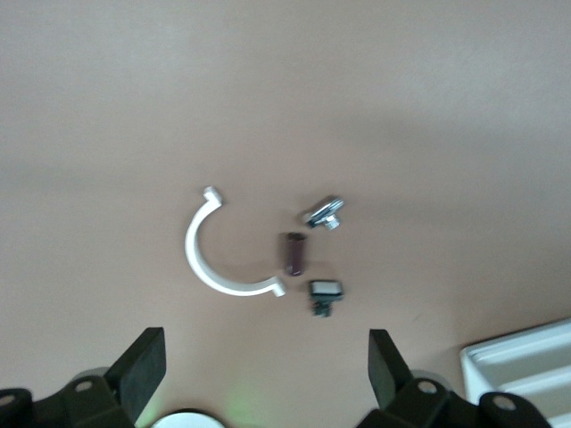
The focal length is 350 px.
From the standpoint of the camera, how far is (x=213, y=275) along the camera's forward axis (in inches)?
21.26

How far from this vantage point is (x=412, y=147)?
1.601 feet

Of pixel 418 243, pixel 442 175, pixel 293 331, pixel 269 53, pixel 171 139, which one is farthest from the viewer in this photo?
pixel 293 331

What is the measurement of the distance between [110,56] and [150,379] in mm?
428

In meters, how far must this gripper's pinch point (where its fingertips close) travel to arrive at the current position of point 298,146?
0.35

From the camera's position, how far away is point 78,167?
0.47m

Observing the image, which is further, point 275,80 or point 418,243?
point 418,243

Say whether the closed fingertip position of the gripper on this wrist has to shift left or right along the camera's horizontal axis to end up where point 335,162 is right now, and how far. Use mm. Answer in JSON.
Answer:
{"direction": "right", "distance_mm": 78}

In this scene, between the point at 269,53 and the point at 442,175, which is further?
the point at 442,175

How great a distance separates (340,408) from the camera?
66.7 centimetres

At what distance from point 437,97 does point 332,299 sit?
1.075 ft

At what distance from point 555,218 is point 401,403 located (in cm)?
59.1

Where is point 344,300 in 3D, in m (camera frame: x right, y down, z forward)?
(0.094, 0.137, 0.575)

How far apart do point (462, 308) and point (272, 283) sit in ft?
1.10

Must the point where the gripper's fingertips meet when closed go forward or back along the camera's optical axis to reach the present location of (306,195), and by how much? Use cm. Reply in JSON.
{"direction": "forward", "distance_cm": 34.2}

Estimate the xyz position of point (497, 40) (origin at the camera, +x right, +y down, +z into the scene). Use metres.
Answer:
(0.270, -0.229, 0.442)

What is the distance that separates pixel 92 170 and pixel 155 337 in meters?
0.42

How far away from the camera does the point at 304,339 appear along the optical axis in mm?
601

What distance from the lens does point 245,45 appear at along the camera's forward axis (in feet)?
1.41

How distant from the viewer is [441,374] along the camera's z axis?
64.8cm

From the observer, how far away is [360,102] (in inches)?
18.21

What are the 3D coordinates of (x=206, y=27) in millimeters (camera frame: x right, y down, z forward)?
(-100, -234, 421)

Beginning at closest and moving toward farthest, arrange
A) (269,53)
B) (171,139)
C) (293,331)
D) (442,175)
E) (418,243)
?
(269,53), (171,139), (442,175), (418,243), (293,331)

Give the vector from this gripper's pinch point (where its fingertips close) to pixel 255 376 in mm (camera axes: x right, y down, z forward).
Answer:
(-49, 227, 462)

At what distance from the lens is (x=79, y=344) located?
0.58 metres

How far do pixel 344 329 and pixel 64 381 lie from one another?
19.90 inches

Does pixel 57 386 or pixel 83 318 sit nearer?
pixel 83 318
